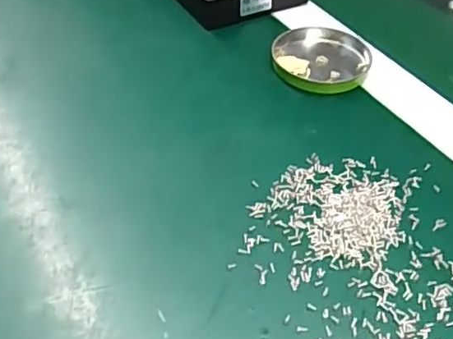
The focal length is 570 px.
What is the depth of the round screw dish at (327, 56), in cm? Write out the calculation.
Opposite edges: (270, 57), (371, 64)
Physical size ≈ 6.9 cm
Size in the image = sqrt((371 - 270)^2 + (64 - 57)^2) = 101 px
Depth = focal length * physical size / size in the image = 570 * 6.9 / 101 = 38.9 cm
